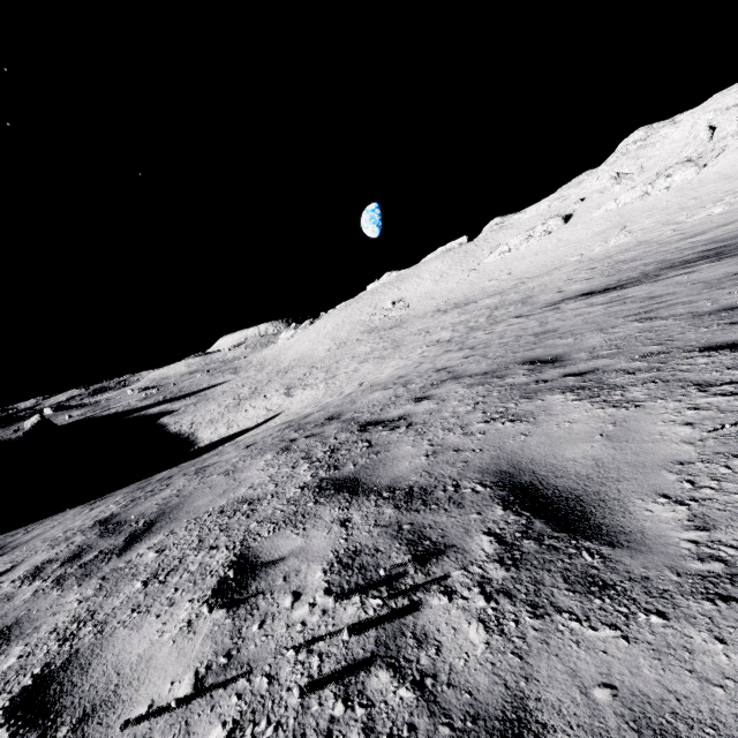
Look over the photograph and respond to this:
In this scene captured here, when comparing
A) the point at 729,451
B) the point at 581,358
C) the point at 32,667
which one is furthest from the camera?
the point at 581,358

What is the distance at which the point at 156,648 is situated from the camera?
1.95 metres

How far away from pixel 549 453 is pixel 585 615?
4.74 ft

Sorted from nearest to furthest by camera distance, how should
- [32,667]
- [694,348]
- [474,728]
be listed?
[474,728]
[32,667]
[694,348]

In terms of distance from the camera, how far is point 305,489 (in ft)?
11.8

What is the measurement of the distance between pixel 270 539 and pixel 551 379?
365cm

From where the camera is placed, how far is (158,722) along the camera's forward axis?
58.2 inches

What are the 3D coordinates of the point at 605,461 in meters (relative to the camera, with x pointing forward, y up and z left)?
(2.34, -0.59, -1.51)

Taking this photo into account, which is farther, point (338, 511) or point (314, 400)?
point (314, 400)

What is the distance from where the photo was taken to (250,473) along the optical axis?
16.5 feet

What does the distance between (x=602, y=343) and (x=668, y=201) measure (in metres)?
47.2

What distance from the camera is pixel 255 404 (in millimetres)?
42938

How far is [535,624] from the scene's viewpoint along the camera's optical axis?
1.39m

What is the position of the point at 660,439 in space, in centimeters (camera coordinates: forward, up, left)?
(238, -46, -188)

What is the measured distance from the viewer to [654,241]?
31.4m

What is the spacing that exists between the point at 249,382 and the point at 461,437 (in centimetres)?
6320

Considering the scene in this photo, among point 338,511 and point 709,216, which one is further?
point 709,216

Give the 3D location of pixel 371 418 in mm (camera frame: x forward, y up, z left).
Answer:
(6039, -802, -47)

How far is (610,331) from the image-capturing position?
249 inches

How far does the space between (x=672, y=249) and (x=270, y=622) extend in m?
31.7

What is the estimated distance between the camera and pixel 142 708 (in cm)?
157

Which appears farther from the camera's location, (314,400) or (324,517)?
(314,400)

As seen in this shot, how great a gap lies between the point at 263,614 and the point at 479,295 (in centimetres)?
5020
